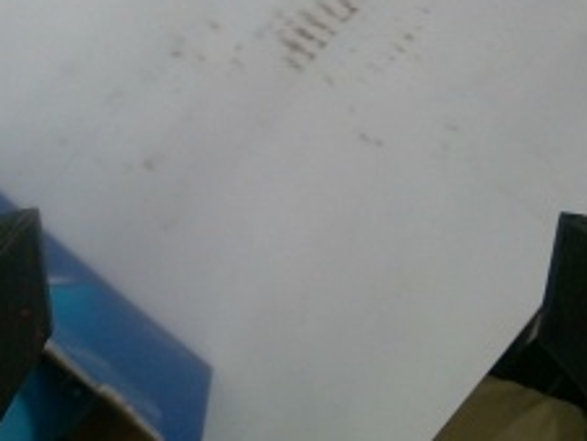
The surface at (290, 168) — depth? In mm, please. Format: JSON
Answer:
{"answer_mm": 378}
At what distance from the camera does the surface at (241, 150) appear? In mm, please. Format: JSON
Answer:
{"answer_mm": 373}
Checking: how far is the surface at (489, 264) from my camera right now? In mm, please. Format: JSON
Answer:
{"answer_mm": 395}
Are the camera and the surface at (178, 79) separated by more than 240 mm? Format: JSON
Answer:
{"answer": true}
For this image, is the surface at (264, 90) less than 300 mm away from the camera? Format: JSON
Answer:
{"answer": false}
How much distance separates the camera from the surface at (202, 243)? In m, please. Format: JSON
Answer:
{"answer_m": 0.369}
